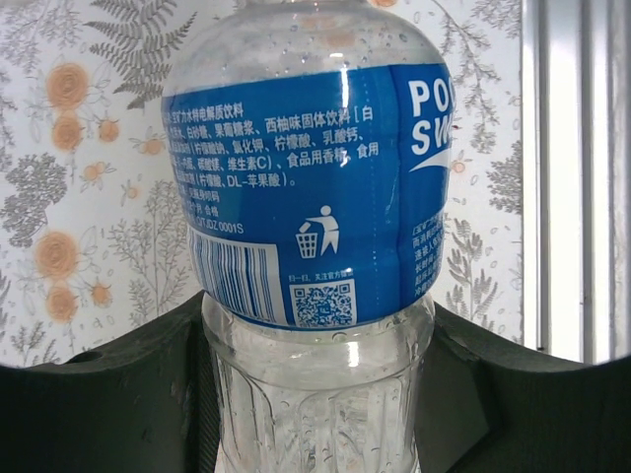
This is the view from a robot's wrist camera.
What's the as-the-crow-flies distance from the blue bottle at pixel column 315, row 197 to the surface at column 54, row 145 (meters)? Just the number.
0.359
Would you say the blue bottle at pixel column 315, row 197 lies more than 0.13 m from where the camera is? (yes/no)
No
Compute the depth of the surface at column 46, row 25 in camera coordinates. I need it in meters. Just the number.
0.336
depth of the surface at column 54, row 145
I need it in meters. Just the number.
0.333
